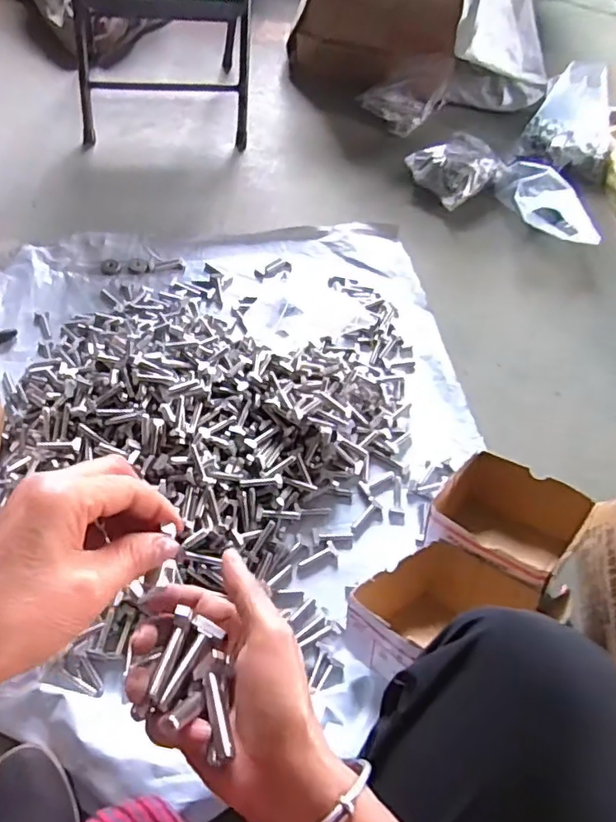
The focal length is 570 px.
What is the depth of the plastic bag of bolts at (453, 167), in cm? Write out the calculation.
Opposite edges: (420, 187), (487, 144)
Actual size ~ 15.5 cm
Size in pixels = sqrt((487 - 420)**2 + (187 - 144)**2) = 80 px
Distance from the camera = focal length * actual size / size in pixels = 570 * 15.5 / 80 = 110.4 cm
